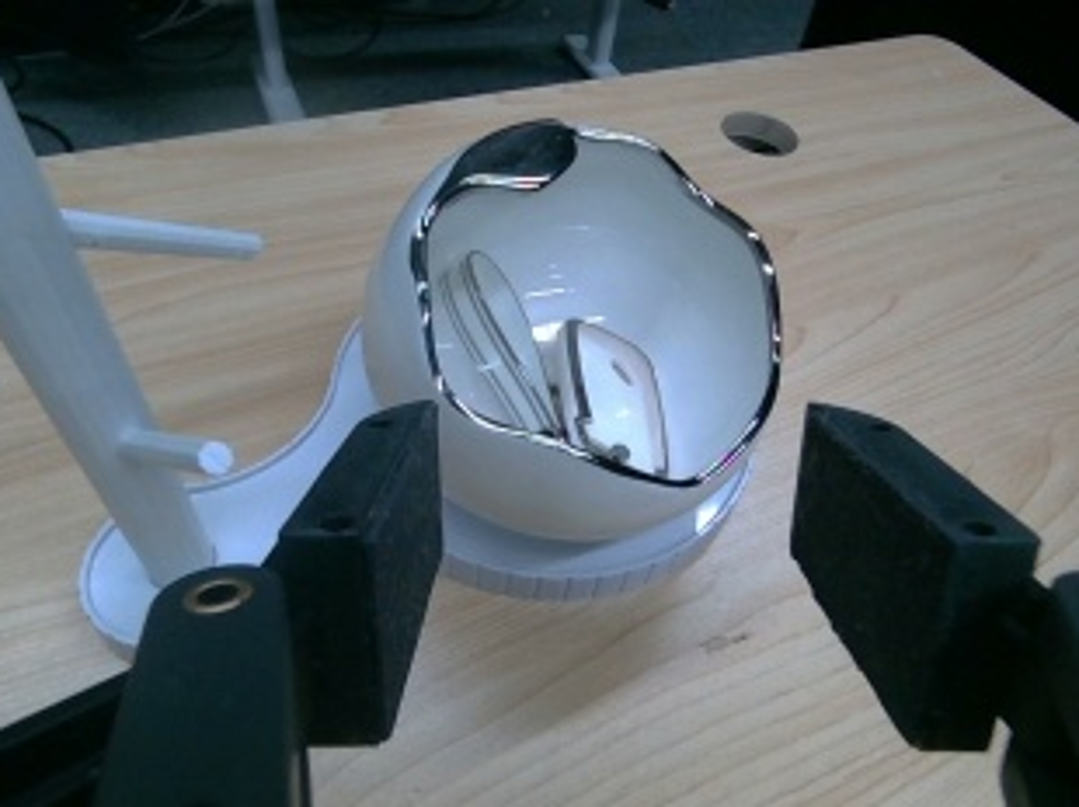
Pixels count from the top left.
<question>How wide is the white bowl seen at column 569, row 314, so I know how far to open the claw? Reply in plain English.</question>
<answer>The white bowl seen at column 569, row 314 is approximately 12.1 centimetres in width.</answer>
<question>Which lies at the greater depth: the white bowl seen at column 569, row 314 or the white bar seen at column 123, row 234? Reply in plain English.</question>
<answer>Looking at the white bowl seen at column 569, row 314 and the white bar seen at column 123, row 234, the one further back is the white bowl.</answer>
